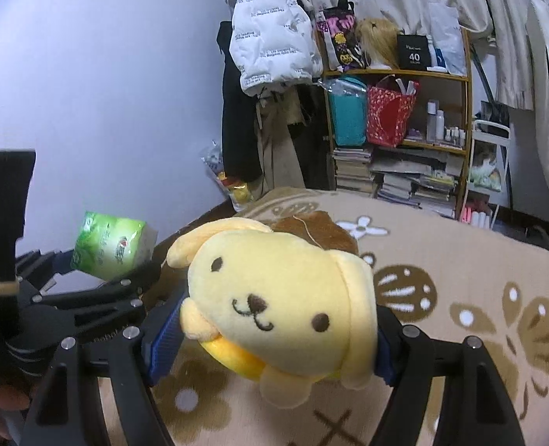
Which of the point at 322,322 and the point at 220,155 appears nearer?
the point at 322,322

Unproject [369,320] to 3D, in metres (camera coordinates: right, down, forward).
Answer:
(0.035, 0.036, 0.079)

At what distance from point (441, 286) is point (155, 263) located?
39.0 centimetres

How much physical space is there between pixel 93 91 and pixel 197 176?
0.74 metres

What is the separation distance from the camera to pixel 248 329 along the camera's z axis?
0.08 m

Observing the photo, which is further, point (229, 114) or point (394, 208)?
point (229, 114)

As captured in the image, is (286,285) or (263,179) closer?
(286,285)

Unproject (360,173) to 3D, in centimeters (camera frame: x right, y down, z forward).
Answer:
(42.5, -24.4, 111.5)

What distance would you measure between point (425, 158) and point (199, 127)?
3.858ft

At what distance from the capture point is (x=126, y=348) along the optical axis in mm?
61

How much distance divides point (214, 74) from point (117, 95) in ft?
1.85

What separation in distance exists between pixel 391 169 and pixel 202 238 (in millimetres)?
1128

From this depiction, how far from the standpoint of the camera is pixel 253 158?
116.4cm

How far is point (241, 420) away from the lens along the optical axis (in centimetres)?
20.8

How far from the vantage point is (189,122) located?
3.724 ft

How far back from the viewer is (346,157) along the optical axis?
1101 mm

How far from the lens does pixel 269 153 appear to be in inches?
46.97

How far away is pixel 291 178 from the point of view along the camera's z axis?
4.094 feet

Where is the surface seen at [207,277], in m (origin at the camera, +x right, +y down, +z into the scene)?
(-0.027, 0.022, 0.093)

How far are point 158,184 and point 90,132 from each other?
44.9 centimetres

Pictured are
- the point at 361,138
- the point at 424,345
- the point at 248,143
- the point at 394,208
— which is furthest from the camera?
the point at 248,143

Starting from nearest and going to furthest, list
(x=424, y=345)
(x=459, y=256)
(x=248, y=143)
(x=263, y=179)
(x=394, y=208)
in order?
(x=424, y=345)
(x=459, y=256)
(x=394, y=208)
(x=248, y=143)
(x=263, y=179)

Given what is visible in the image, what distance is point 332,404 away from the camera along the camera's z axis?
21.2 cm
